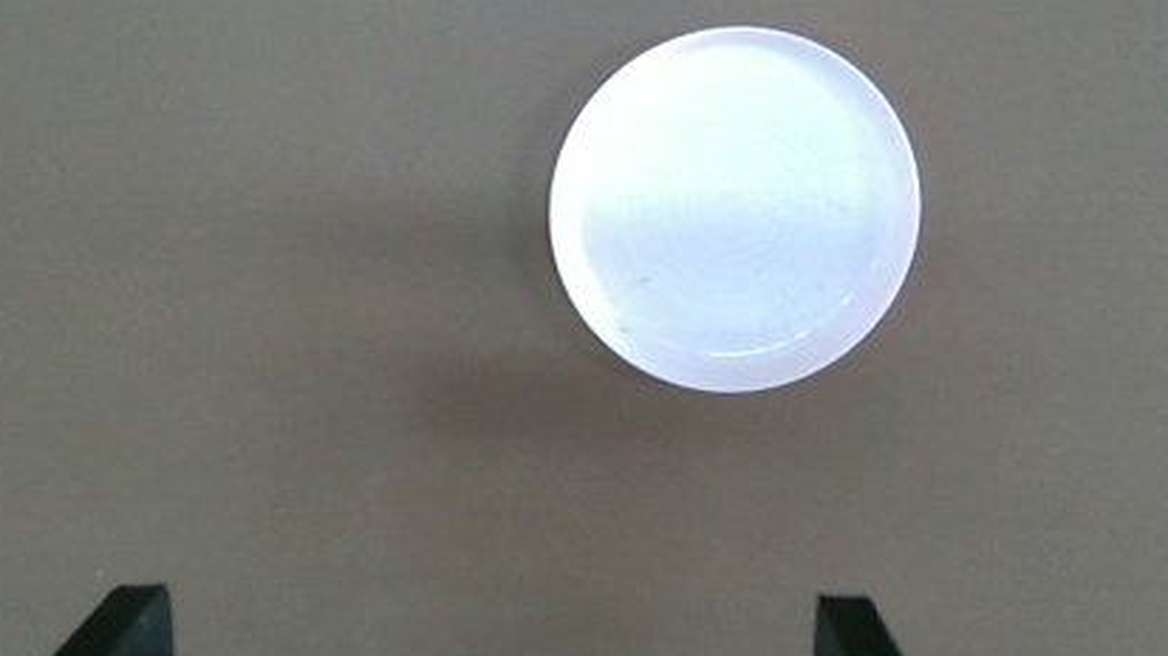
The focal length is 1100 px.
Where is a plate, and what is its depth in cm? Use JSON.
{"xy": [733, 190], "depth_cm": 56.3}
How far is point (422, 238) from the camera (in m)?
0.568
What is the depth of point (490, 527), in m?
0.597
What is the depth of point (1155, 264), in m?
0.574
